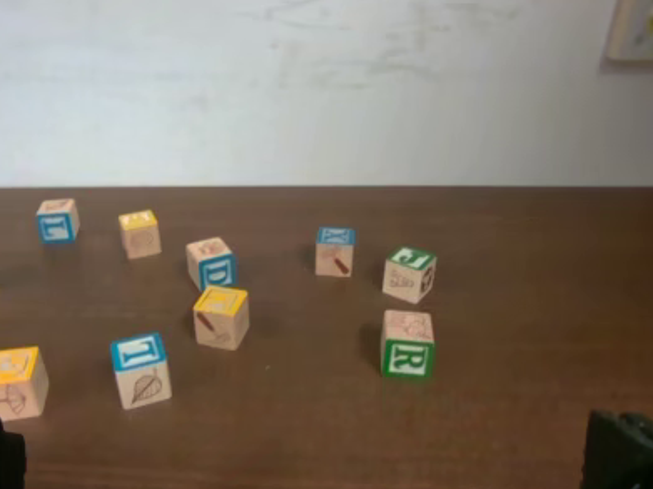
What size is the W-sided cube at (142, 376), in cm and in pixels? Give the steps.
True size ≈ 4.0 cm
Edges: (135, 338), (148, 403)
Size in the image = √((148 − 135)² + (403 − 338)²) = 66 px
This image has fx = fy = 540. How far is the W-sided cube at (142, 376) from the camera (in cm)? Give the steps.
Depth = focal length × true size / size in the image = 540 × 4.0 / 66 = 32.7 cm
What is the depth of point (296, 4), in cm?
52.6
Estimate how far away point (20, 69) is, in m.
0.566
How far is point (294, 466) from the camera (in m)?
0.290
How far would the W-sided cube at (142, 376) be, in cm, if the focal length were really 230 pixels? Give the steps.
Depth = focal length × true size / size in the image = 230 × 4.0 / 66 = 13.9 cm
